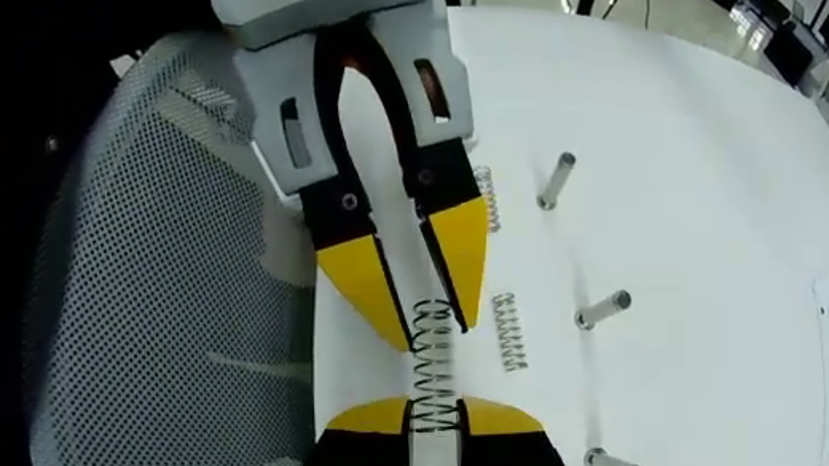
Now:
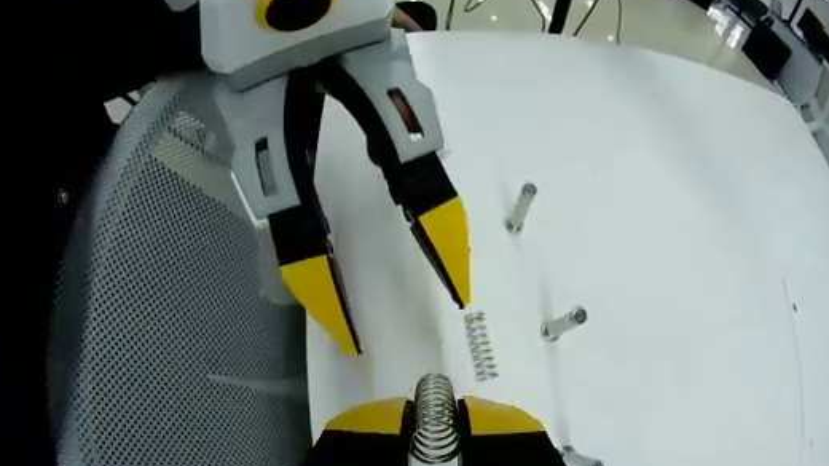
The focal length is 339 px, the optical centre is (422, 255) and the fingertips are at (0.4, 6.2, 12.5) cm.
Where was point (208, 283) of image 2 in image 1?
[209, 253]
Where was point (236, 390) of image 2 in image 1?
[238, 371]
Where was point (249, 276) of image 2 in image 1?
[255, 247]
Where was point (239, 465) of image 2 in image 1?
[237, 454]
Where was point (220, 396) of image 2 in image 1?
[220, 377]
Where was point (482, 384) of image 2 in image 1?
[510, 375]
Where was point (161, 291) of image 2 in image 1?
[157, 260]
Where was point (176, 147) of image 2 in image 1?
[183, 105]
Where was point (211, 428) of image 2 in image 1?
[208, 412]
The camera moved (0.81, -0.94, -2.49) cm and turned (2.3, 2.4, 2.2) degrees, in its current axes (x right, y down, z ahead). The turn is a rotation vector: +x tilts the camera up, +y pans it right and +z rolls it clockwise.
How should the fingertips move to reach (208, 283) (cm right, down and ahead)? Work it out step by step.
Match in image 1: (209, 253)
Lens distortion: too large to triangulate
Depth by eye ≈ 21.1 cm
Right of the camera ≈ -15.6 cm
Down from the camera ≈ 2.0 cm
From the fingertips = (right, down, depth) − fingertips = (-15.6, 2.0, 21.1) − (0.4, 6.2, 12.5) = (-16.0, -4.2, 8.6) cm
Between the fingers? no
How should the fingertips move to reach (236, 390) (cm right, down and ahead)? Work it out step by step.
Match in image 1: (238, 371)
Lens distortion: too large to triangulate
Depth by eye ≈ 21.4 cm
Right of the camera ≈ -14.0 cm
Down from the camera ≈ 10.2 cm
From the fingertips = (right, down, depth) − fingertips = (-14.0, 10.2, 21.4) − (0.4, 6.2, 12.5) = (-14.4, 4.0, 8.9) cm
Between the fingers? no
